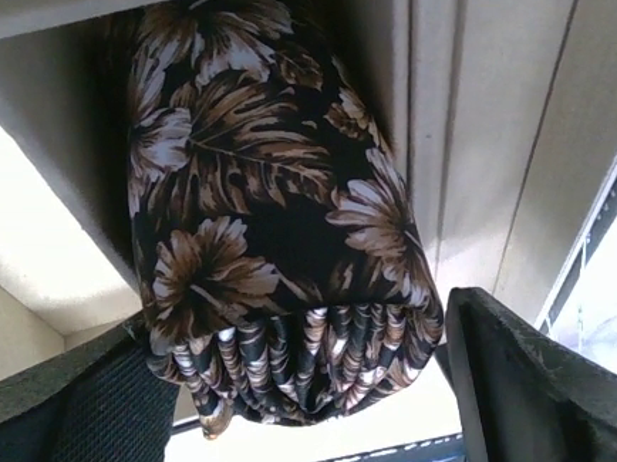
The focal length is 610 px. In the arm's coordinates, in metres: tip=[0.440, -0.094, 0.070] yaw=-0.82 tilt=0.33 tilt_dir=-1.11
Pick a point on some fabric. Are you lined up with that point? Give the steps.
Fabric: pixel (296, 316)
Going straight down, the gripper lands at: (280, 149)
Error right in the picture: about -0.012 m, after correcting for the viewing angle (in raw pixels, the point is right of the landing spot)
Error up in the picture: about 0.051 m, after correcting for the viewing angle (in raw pixels, the point is below the landing spot)
Picture right, in the arm's axes = (cos(yaw), sin(yaw)) = (cos(-0.82), sin(-0.82)) = (0.682, -0.731)
Picture up, in the arm's axes = (-sin(yaw), cos(yaw)) = (0.731, 0.682)
Move = error right * picture right + error up * picture up = -0.012 * (0.682, -0.731) + 0.051 * (0.731, 0.682) = (0.029, 0.044) m
Target = tip + move = (0.440, -0.094) + (0.029, 0.044) = (0.469, -0.050) m
Distance to move = sqrt(0.029^2 + 0.044^2) = 0.053 m
Lined up (within 0.02 m)? 0.053 >= 0.02, so no
